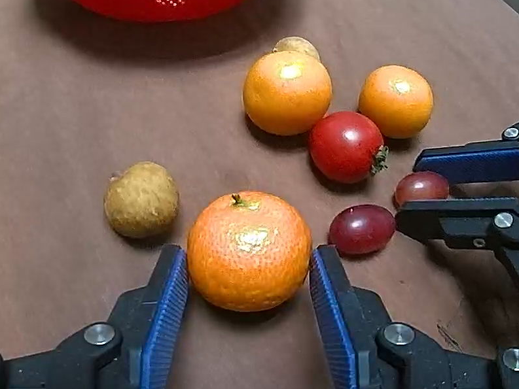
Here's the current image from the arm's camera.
In the camera's image, would moving the dull yellowish fruit at column 142, row 200 straight to the left head it toward the red tomato at column 345, row 144? Format: JSON
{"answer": "no"}
To approach the red tomato at column 345, row 144 from the side away from the smooth orange at column 247, row 242, do I come in from the right or left, in the camera view? Format: JSON
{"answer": "right"}
Shove the dull yellowish fruit at column 142, row 200 away from the smooth orange at column 247, row 242: does it go right or left in this picture? Format: JSON
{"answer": "left"}
Reading the picture as a north-up map, is the red tomato at column 345, row 144 further south than the smooth orange at column 247, row 242? Format: JSON
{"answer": "no"}
